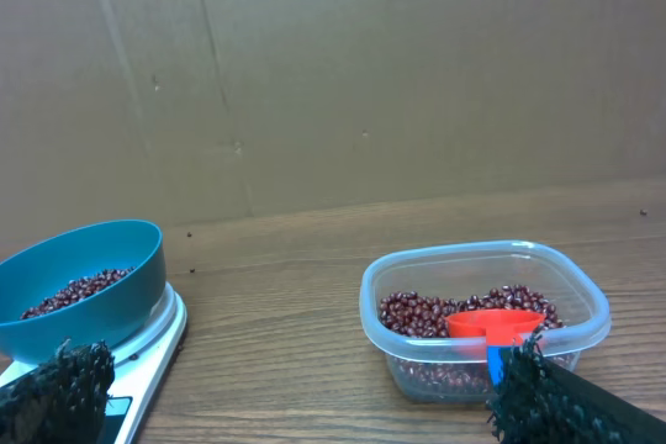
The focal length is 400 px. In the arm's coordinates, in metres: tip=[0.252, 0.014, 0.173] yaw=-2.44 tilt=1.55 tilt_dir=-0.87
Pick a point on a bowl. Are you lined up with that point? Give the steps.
Bowl: pixel (117, 244)
Spot straight below the gripper: below the image
Offset right in the image ≈ -0.230 m
Offset up in the image ≈ 0.309 m
Image right, in the arm's axes = (cos(yaw), sin(yaw)) = (cos(-2.44), sin(-2.44)) = (-0.764, -0.645)
Image up, in the arm's axes = (-sin(yaw), cos(yaw)) = (0.645, -0.764)
Move = offset right × image right + offset up × image up = -0.230 × (-0.764, -0.645) + 0.309 × (0.645, -0.764) = (0.375, -0.088) m
Goal = tip + move = (0.252, 0.014) + (0.375, -0.088) = (0.627, -0.074) m
Distance to move = √(0.375² + (-0.088)²) = 0.385 m
Lined up (within 0.02 m)? 0.385 ≥ 0.02, so no
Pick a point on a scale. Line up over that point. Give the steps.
Scale: pixel (144, 353)
Spot straight below the gripper: below the image
Offset right in the image ≈ -0.173 m
Offset up in the image ≈ 0.195 m
Image right, in the arm's axes = (cos(yaw), sin(yaw)) = (cos(-2.44), sin(-2.44)) = (-0.764, -0.645)
Image up, in the arm's axes = (-sin(yaw), cos(yaw)) = (0.645, -0.764)
Move = offset right × image right + offset up × image up = -0.173 × (-0.764, -0.645) + 0.195 × (0.645, -0.764) = (0.258, -0.037) m
Goal = tip + move = (0.252, 0.014) + (0.258, -0.037) = (0.510, -0.023) m
Distance to move = √(0.258² + (-0.037)²) = 0.261 m
Lined up to begin with (within 0.02 m)? 0.261 ≥ 0.02, so no
